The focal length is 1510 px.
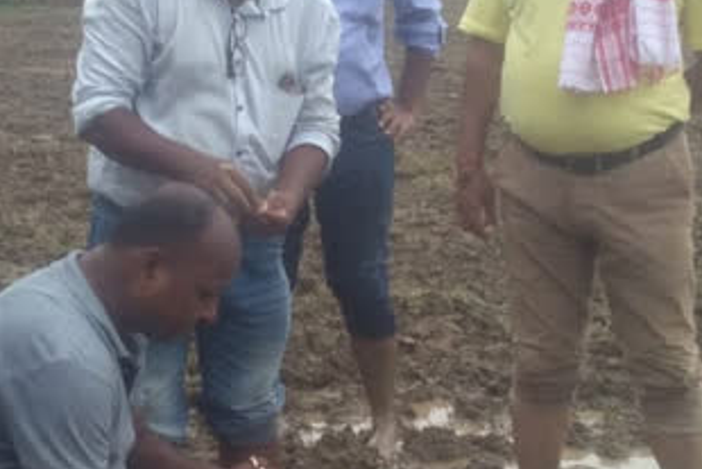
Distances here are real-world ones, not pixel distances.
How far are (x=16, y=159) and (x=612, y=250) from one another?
6.23 metres

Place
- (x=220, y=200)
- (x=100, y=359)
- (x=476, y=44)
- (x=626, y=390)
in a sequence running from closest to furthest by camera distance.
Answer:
(x=100, y=359)
(x=220, y=200)
(x=476, y=44)
(x=626, y=390)

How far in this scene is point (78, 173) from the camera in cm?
859

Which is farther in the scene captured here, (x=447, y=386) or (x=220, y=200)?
(x=447, y=386)

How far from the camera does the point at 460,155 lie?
363 centimetres

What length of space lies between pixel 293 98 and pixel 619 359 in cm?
225

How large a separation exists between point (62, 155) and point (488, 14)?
19.9 feet

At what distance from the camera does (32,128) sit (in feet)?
34.1

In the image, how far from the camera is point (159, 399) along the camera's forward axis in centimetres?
319

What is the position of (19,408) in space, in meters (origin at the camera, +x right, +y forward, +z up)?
(-0.53, 2.40, -0.28)

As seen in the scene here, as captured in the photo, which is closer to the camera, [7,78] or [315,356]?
[315,356]

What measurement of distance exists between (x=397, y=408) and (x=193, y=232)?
2.26 m

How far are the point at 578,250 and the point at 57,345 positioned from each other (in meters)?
1.44

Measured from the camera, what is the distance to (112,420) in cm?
249

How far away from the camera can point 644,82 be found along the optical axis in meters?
3.22

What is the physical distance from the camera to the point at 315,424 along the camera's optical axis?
450 cm

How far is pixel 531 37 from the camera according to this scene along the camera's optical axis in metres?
3.34

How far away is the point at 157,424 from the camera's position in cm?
322

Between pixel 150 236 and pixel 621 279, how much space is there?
4.15 feet

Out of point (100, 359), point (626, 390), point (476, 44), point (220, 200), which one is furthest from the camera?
point (626, 390)

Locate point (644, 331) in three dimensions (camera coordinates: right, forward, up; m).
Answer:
(0.64, 3.34, -0.21)

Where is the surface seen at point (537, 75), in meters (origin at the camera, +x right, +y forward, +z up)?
(0.41, 3.31, 0.35)

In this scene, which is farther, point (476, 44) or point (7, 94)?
point (7, 94)
